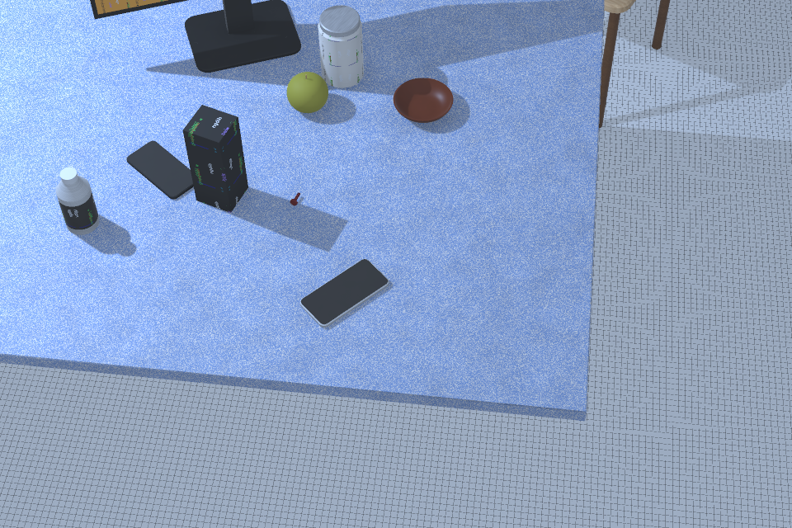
[request] I want to know how far the jar seen at (341, 46) is from the camera.
[1] 4.67 metres
[2] 2.65 metres
[3] 8.23 metres
[4] 1.50 metres
[reply] [2] 2.65 metres
[request] Which is at less depth: the bottle seen at (77, 202) or point (379, 493)?
[1] the bottle seen at (77, 202)
[2] point (379, 493)
[reply] [1] the bottle seen at (77, 202)
[request] depth of the box seen at (216, 157)
[1] 3.54 metres
[2] 2.43 metres
[reply] [2] 2.43 metres
[request] Depth of the bowl seen at (423, 100) from the viewer?
[1] 2.72 metres
[2] 1.30 metres
[3] 0.30 metres
[4] 0.62 metres
[reply] [1] 2.72 metres
